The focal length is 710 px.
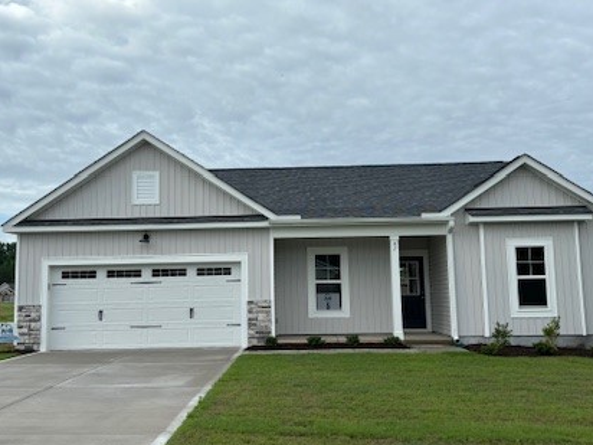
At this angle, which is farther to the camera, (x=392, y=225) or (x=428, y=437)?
(x=392, y=225)

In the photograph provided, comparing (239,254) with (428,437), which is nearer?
(428,437)

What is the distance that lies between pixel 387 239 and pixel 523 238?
365 cm

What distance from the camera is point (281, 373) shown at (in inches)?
496

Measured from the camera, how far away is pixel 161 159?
719 inches

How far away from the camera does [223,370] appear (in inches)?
523

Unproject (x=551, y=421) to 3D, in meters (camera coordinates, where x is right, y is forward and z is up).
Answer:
(3.06, 8.74, -2.38)

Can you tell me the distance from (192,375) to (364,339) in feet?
21.1

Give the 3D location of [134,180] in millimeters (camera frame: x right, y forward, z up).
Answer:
(-4168, 18175, 1073)

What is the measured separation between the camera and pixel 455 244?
17.8 metres

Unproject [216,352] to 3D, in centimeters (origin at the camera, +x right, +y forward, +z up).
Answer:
(-189, 1684, -304)

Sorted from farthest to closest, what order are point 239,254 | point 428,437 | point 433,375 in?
point 239,254, point 433,375, point 428,437

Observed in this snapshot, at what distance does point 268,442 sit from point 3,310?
123ft

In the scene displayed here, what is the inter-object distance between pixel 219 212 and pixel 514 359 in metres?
7.76

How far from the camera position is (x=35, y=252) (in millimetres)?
17789

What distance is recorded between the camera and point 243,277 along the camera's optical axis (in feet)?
58.4

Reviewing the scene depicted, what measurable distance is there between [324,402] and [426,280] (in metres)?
11.3

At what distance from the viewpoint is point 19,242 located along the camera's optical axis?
18.0 meters

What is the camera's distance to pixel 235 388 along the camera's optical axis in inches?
433

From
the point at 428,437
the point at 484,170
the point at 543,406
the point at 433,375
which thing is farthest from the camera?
the point at 484,170

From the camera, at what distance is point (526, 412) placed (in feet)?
30.3

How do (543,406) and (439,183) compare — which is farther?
(439,183)

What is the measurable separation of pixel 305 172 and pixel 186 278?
6.34 m
